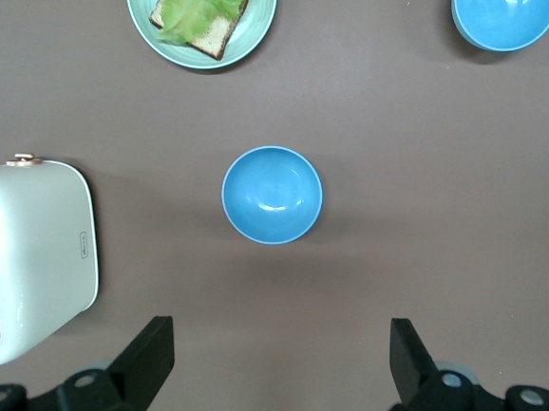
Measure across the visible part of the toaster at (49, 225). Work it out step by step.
True span ≈ 23.0 cm
Edge pixels: (49, 160), (49, 335)
Span in pixels = 335 - 160 = 175 px
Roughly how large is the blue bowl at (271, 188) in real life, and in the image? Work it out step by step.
True span ≈ 13.5 cm
Edge pixels: (236, 159), (307, 230)
Span in pixels = sqrt((307 - 236)^2 + (230 - 159)^2) = 100 px
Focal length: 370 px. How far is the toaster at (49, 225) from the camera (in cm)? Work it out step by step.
Depth = focal length * true span / span in pixels = 370 * 23.0 / 175 = 48.6 cm
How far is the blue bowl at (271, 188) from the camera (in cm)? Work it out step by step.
Depth = focal length * true span / span in pixels = 370 * 13.5 / 100 = 50.0 cm
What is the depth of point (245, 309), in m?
0.576
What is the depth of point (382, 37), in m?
0.508
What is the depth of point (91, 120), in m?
0.528
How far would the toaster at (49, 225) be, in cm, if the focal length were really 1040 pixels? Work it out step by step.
Depth = focal length * true span / span in pixels = 1040 * 23.0 / 175 = 136.7 cm
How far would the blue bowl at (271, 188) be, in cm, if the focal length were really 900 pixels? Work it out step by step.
Depth = focal length * true span / span in pixels = 900 * 13.5 / 100 = 121.5 cm
